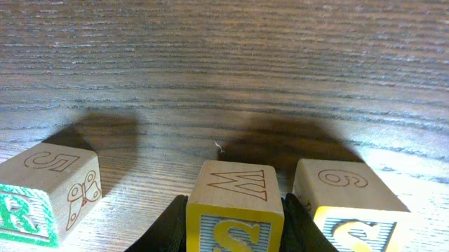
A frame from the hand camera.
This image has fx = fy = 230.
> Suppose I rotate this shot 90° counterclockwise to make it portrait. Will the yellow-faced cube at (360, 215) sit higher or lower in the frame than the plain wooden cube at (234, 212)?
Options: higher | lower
higher
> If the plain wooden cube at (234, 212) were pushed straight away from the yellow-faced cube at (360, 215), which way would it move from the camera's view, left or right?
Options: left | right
left
